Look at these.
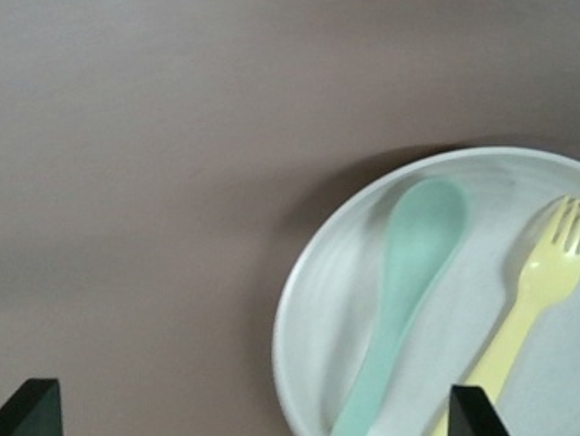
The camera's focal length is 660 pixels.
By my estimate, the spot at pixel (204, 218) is 327 mm from the camera.
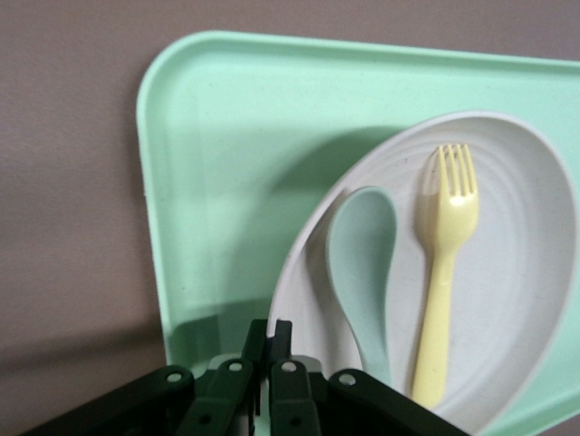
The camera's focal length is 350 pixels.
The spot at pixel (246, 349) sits 134 mm from the camera.
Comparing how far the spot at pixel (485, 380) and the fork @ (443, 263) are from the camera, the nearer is the fork @ (443, 263).
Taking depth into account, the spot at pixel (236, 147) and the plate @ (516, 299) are 204 mm apart.
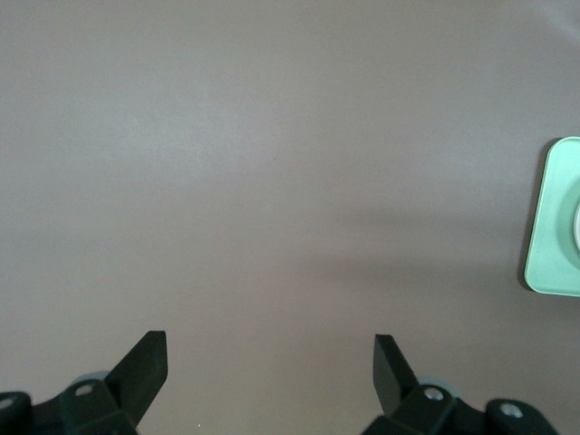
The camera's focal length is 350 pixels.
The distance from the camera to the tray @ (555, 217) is 586 mm.
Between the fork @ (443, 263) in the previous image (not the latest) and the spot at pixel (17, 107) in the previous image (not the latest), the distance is 207 mm.
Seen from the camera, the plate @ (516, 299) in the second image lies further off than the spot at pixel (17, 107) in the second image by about 102 mm.
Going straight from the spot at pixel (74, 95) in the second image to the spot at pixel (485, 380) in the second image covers 273 mm.
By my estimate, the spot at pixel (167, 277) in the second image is 146 mm from the camera.
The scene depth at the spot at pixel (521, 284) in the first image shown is 325 mm.
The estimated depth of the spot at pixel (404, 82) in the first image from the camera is 306 mm.
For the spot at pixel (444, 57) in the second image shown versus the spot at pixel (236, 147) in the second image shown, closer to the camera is the spot at pixel (236, 147) in the second image shown.
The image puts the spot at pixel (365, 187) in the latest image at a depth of 590 mm.
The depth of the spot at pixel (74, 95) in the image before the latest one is 131 mm.
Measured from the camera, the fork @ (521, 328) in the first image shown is 333 mm away.
